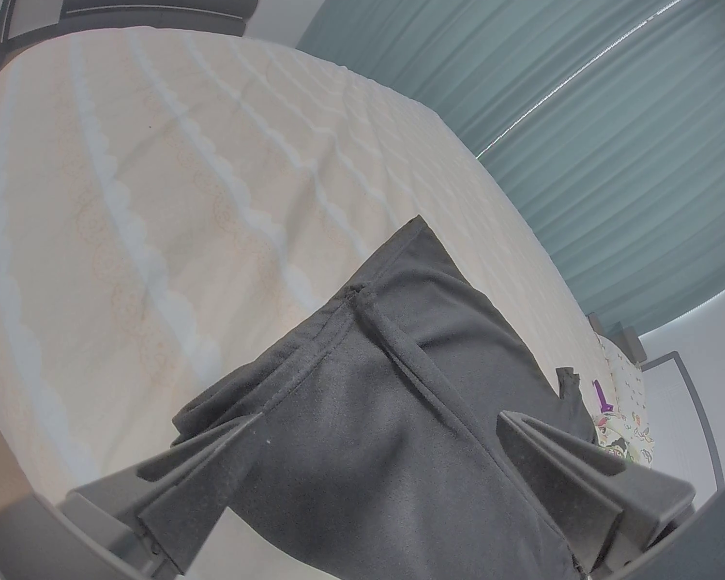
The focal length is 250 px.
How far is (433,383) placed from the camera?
0.564ft

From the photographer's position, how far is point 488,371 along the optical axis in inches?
9.02

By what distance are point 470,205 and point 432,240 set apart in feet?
1.02

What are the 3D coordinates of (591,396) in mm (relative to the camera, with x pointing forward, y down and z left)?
(489, 290, -618)

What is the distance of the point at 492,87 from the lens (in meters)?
1.08

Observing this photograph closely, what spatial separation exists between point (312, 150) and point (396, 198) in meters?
0.11

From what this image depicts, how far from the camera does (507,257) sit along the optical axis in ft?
1.58

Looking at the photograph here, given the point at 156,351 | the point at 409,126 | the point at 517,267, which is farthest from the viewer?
the point at 409,126

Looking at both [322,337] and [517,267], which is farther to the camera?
[517,267]

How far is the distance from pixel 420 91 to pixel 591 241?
55.54 inches

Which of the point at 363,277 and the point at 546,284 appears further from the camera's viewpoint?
the point at 546,284

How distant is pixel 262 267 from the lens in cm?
14.9

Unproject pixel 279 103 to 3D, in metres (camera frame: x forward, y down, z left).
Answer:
(0.261, -0.229, 0.104)

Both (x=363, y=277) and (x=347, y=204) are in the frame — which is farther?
(x=347, y=204)

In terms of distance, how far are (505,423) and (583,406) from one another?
544 millimetres

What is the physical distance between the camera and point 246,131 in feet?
0.66

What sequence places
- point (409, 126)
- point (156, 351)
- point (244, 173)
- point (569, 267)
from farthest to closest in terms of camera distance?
point (569, 267) > point (409, 126) > point (244, 173) > point (156, 351)

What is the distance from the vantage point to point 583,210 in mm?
1115

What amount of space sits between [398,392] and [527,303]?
1.339 feet

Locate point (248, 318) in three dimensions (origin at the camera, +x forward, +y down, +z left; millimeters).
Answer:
(131, 15, 62)

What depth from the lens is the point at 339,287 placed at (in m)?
0.18

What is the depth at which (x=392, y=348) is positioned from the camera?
0.539ft

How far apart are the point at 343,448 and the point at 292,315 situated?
0.266ft
